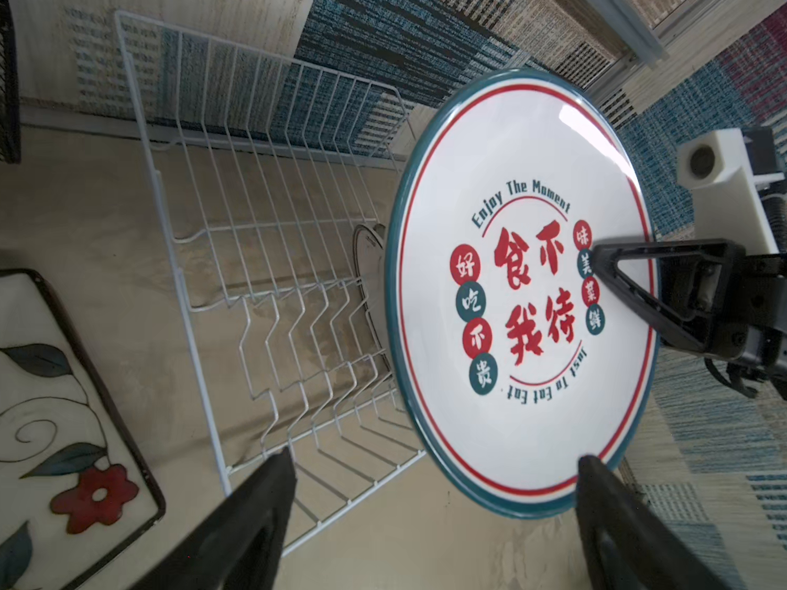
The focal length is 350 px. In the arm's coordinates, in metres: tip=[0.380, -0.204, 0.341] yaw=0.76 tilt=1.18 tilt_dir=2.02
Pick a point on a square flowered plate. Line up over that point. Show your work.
Square flowered plate: at (32, 406)
Where the gripper would land: (218, 519)
Offset right in the picture ~ -0.142 m
Offset up in the picture ~ 0.057 m
Picture right, in the arm's axes = (cos(yaw), sin(yaw)) = (cos(0.76), sin(0.76)) = (0.725, 0.689)
Picture up, in the arm's axes = (-sin(yaw), cos(yaw)) = (-0.689, 0.725)
Move = offset right * picture right + offset up * picture up = -0.142 * (0.725, 0.689) + 0.057 * (-0.689, 0.725) = (-0.142, -0.057) m
Target = tip + move = (0.380, -0.204) + (-0.142, -0.057) = (0.238, -0.261) m
Distance to move = sqrt((-0.142)**2 + (-0.057)**2) = 0.153 m
Already lined up (within 0.02 m)? 0.153 >= 0.02, so no
